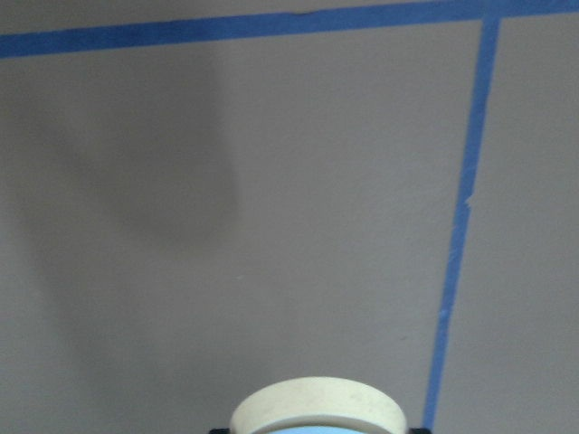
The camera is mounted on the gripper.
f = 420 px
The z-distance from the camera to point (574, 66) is 229 millimetres.
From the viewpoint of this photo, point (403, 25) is 212 millimetres away.
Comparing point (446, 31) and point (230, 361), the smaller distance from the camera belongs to point (446, 31).
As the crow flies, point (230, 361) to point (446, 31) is 248 millimetres.
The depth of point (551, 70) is 229 millimetres.
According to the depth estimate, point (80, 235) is 249 millimetres from the camera.
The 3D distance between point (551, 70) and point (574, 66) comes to 13 millimetres.
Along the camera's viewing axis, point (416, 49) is 218 millimetres out.
